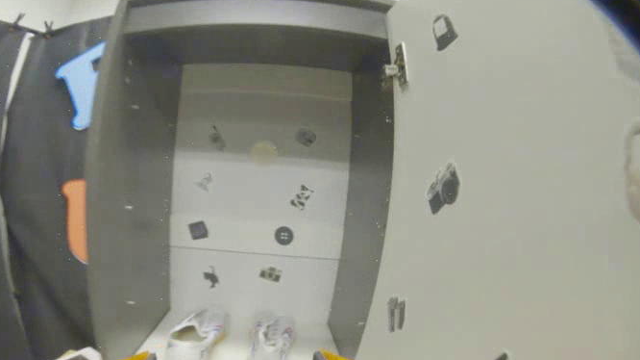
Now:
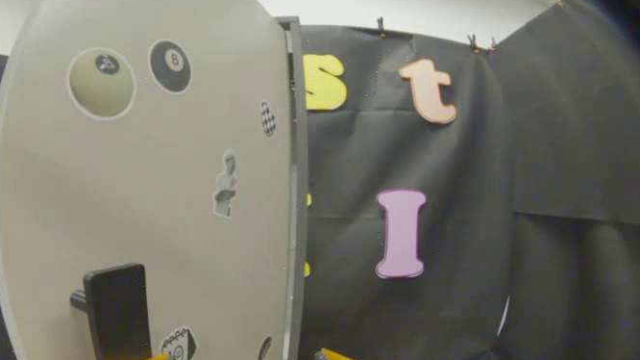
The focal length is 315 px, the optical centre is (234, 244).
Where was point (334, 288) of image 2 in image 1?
hidden
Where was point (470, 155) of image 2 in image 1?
hidden
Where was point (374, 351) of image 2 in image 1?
hidden
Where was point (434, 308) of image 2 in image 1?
hidden
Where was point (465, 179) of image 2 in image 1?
hidden
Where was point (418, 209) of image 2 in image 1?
hidden
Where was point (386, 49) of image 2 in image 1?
hidden
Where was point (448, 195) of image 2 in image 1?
hidden
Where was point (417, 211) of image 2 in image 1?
hidden
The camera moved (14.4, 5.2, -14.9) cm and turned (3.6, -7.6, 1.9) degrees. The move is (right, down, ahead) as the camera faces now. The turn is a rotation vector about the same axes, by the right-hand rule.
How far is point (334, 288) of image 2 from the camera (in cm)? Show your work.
Match in image 1: hidden, so can't triangulate
Depth by eye: about 96.8 cm
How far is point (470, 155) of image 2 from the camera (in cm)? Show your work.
Match in image 1: hidden, so can't triangulate
Depth by eye: about 77.1 cm
